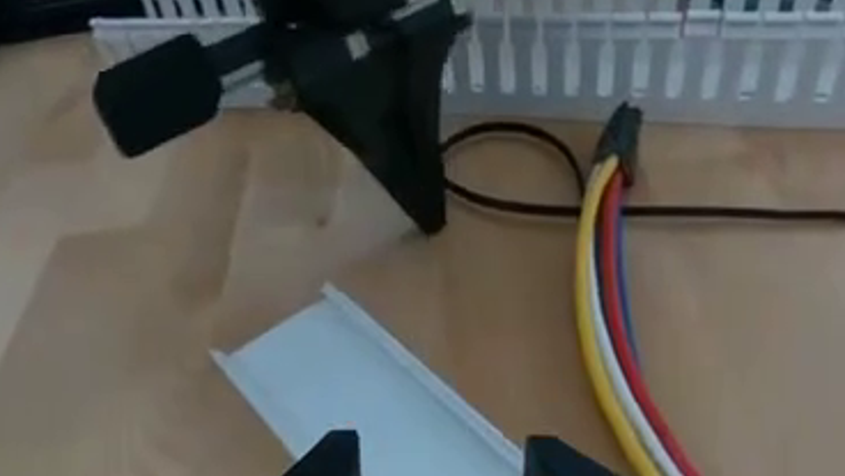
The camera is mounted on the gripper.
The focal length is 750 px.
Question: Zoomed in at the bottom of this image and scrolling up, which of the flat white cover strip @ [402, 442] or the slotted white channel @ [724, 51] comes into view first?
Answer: the flat white cover strip

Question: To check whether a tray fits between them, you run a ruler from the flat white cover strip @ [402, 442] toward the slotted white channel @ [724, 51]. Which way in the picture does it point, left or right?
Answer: right

